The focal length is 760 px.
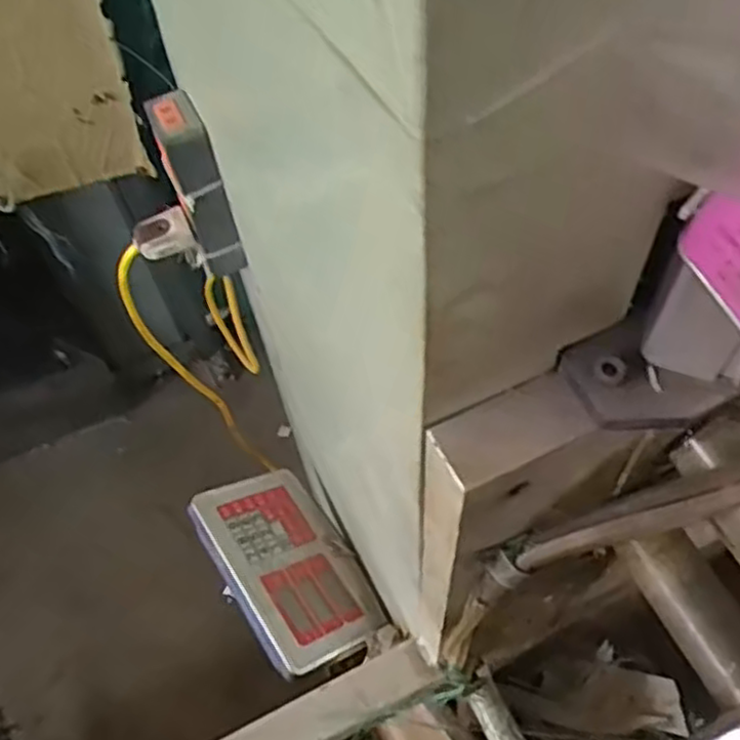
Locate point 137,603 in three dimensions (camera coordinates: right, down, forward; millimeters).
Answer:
(-402, 404, 1317)

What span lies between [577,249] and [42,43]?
1.040 meters

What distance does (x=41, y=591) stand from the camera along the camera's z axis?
1541 mm

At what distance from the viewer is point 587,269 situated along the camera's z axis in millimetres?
265

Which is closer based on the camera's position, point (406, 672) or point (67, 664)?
point (406, 672)

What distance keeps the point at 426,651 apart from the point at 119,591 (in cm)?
86.9

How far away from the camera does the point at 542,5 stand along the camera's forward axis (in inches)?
6.33

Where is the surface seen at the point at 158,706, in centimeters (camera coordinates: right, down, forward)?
(-34.5, 54.8, 123.9)

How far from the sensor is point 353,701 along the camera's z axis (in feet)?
2.054

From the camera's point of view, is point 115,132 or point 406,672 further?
point 115,132

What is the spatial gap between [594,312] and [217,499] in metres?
0.657

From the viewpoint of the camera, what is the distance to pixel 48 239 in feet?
4.194

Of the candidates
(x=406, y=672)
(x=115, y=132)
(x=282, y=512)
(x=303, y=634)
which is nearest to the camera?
(x=406, y=672)

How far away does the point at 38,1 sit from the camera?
1.008m

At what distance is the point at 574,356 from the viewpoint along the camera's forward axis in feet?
1.012

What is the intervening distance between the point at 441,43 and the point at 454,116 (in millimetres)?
22

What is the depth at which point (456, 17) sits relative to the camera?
0.501ft

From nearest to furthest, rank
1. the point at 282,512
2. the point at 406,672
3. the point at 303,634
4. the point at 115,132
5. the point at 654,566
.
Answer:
the point at 654,566 < the point at 406,672 < the point at 303,634 < the point at 282,512 < the point at 115,132

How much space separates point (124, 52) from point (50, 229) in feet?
1.188

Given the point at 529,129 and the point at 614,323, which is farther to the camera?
the point at 614,323

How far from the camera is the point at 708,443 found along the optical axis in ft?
1.191

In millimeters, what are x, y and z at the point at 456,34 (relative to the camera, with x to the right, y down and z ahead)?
(18, -69, 157)

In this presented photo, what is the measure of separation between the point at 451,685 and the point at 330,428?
310mm
